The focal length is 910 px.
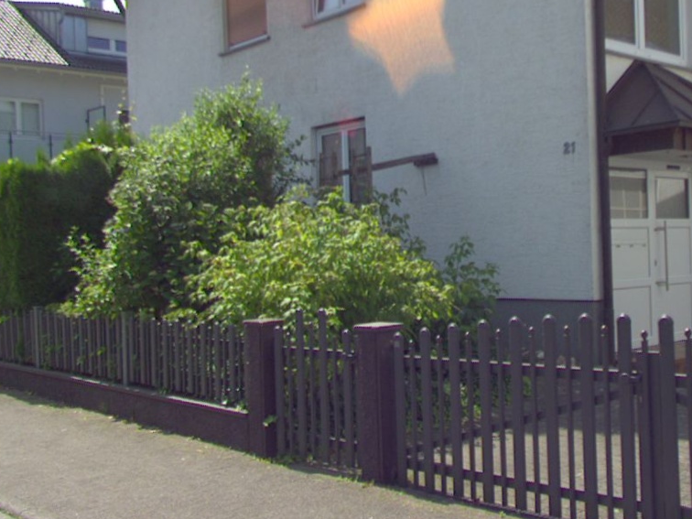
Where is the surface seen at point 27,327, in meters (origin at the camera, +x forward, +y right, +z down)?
(10.57, -3.59, 0.75)

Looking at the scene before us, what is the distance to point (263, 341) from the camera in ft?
22.0

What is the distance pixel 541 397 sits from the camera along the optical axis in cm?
813

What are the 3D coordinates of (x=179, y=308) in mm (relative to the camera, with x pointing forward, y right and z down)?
(8409, -1496, 432)

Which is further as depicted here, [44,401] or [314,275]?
[44,401]

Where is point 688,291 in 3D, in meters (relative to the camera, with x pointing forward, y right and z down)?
(10.86, 4.17, 0.37)

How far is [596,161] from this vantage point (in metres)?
9.42

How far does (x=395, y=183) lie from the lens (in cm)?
1167

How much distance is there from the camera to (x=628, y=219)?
32.8ft

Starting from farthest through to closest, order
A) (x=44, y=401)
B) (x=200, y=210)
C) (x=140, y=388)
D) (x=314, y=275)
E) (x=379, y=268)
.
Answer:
(x=44, y=401), (x=200, y=210), (x=140, y=388), (x=379, y=268), (x=314, y=275)

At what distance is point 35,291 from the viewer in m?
10.7

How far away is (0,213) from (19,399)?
6.99 ft

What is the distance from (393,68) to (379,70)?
275mm

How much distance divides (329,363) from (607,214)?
3.96 m

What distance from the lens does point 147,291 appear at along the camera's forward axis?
8712 millimetres

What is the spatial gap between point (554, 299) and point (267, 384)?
4190 mm

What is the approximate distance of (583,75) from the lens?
30.7ft

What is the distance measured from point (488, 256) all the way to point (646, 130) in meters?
2.29

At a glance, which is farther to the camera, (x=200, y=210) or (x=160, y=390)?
(x=200, y=210)

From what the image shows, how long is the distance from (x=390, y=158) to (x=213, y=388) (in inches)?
198

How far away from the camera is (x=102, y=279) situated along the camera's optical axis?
9018 mm

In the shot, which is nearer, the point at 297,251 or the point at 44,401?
the point at 297,251

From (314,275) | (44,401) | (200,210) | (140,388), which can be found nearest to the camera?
(314,275)
